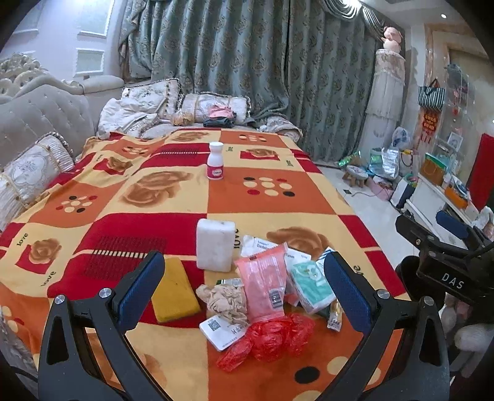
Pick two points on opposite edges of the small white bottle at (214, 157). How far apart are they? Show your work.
True span: about 11.1 cm
Opposite edges: (214, 179), (215, 141)
Apparent span = sqrt((215 - 214)^2 + (179 - 141)^2) = 38 px
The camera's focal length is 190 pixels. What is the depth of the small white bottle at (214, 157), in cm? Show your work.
Depth = focal length * true span / apparent span = 190 * 11.1 / 38 = 55.5 cm
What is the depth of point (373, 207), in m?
1.500
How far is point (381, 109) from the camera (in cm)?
164.8
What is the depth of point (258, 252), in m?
0.279
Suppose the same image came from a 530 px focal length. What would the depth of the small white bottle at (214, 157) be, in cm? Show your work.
Depth = focal length * true span / apparent span = 530 * 11.1 / 38 = 154.8 cm
